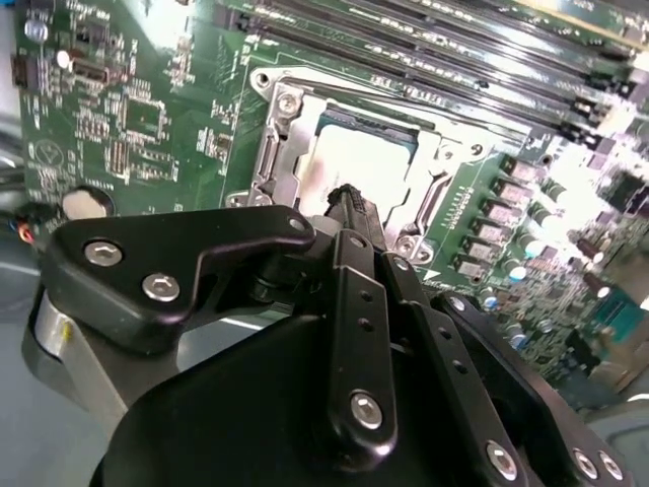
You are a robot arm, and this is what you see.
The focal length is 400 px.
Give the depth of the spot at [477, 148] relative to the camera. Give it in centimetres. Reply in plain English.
The camera is separated from the spot at [477, 148] by 17.3 cm.

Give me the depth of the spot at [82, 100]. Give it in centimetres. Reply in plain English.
Measured from the camera, the spot at [82, 100] is 16.8 cm away.

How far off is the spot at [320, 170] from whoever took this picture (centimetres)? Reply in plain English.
The spot at [320, 170] has a depth from the camera of 17.2 cm.

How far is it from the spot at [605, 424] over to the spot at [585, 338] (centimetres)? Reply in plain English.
A string stretched from the spot at [605, 424] to the spot at [585, 338] would measure 4.6 cm.

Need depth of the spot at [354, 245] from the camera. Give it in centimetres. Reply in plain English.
The spot at [354, 245] is at a depth of 11.9 cm.

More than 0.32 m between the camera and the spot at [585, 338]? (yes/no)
no

